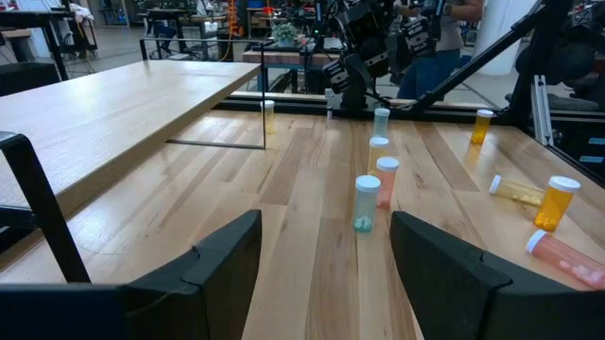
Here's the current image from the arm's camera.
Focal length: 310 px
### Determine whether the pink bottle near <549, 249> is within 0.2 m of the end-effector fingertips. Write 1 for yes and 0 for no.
0

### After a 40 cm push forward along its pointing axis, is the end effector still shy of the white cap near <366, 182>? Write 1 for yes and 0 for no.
0

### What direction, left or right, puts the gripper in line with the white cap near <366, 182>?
right

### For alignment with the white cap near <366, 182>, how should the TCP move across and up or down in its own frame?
right by 0.056 m and down by 0.068 m

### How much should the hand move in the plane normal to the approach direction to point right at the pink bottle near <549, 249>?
right by 0.242 m and down by 0.126 m

